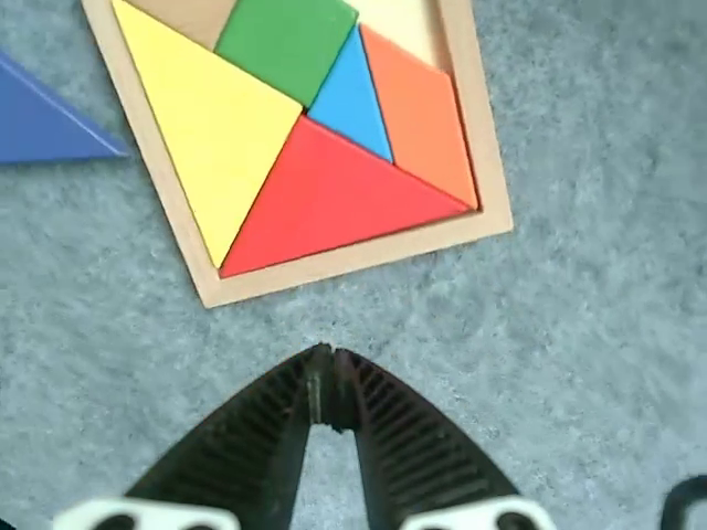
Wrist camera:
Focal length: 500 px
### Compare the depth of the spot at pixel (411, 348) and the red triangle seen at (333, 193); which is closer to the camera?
The red triangle seen at (333, 193) is in front.

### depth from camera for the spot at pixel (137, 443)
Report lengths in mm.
Around 215 millimeters.

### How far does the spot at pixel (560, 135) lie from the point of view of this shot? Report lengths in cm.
18.3 centimeters from the camera.

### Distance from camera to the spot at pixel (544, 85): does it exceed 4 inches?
Yes.

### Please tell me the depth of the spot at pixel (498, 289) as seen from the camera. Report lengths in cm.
Depth: 19.9 centimeters.

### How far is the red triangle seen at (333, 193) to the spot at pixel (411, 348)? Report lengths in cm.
Around 7.3 centimeters.

